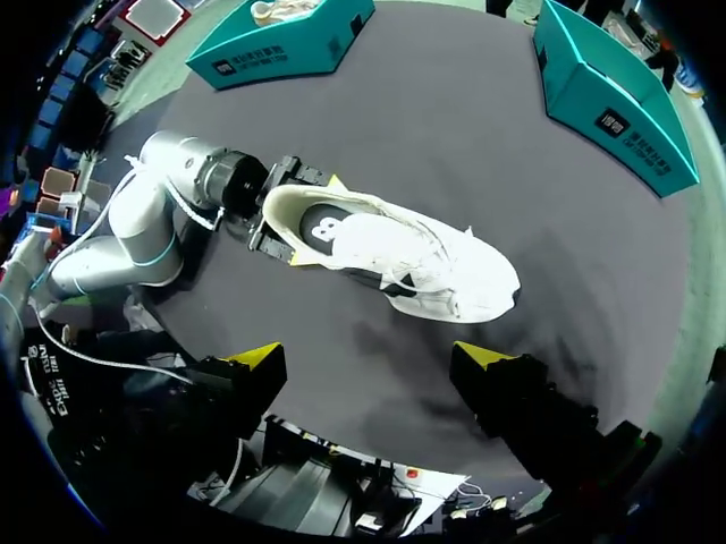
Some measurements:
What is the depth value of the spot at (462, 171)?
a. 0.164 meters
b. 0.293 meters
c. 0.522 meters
b. 0.293 meters

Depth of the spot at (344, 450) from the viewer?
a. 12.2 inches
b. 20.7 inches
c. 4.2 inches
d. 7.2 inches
b. 20.7 inches

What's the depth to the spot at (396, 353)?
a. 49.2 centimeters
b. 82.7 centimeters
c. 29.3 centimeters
c. 29.3 centimeters

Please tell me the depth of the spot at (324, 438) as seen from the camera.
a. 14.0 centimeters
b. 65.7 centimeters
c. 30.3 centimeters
c. 30.3 centimeters

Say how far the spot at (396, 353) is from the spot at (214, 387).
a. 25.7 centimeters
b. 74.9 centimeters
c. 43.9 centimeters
a. 25.7 centimeters

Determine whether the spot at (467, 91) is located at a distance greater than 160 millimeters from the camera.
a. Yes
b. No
a. Yes

